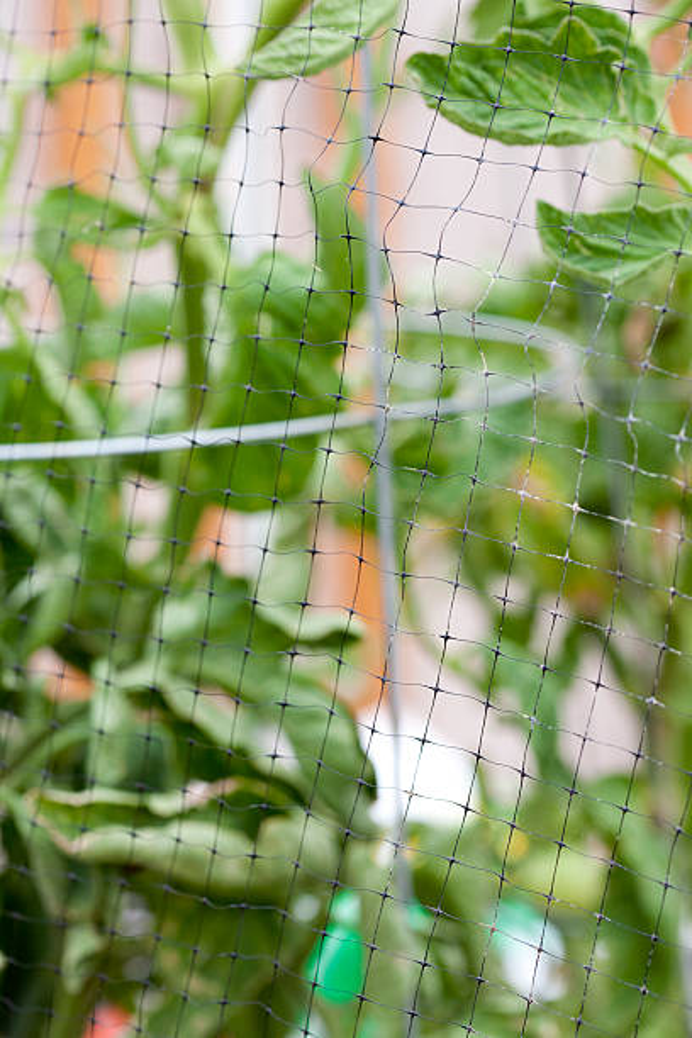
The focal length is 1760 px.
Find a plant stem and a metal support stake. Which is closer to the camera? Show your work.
Plant stem: at (194, 324), depth ≈ 88.0 cm
Metal support stake: at (382, 506), depth ≈ 77.3 cm
Comparison: 77.3 < 88.0
Answer: metal support stake
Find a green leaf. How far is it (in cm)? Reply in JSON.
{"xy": [192, 845], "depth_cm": 81.6}
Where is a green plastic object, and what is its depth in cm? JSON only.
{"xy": [340, 952], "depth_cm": 93.5}
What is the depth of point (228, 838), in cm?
82.3
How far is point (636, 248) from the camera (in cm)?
76.0
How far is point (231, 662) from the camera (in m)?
0.860
